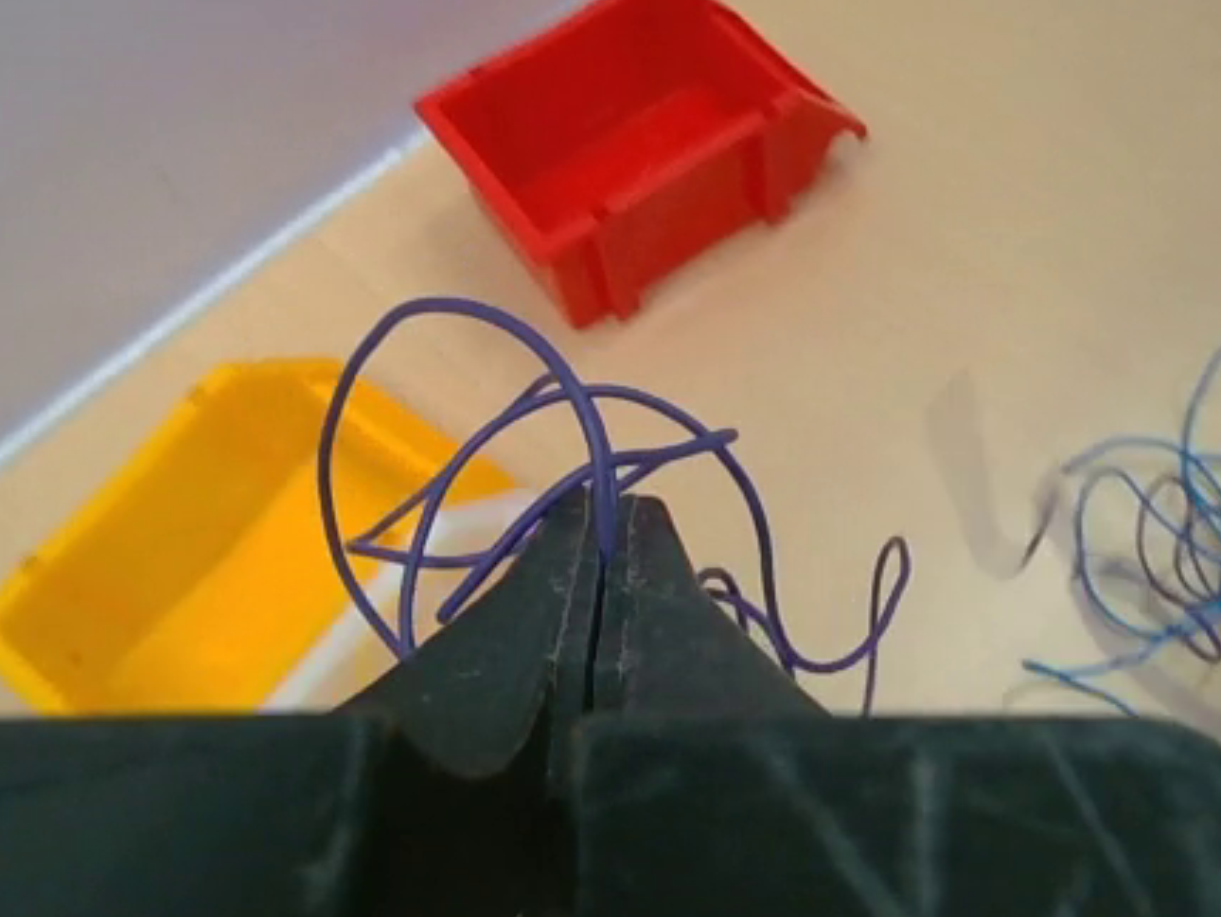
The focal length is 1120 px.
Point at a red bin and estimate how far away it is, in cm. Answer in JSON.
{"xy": [623, 140], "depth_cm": 58.9}
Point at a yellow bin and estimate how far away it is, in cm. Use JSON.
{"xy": [185, 589], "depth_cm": 48.6}
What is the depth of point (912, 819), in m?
0.03
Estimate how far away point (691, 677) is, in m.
0.08
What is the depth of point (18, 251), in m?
0.50
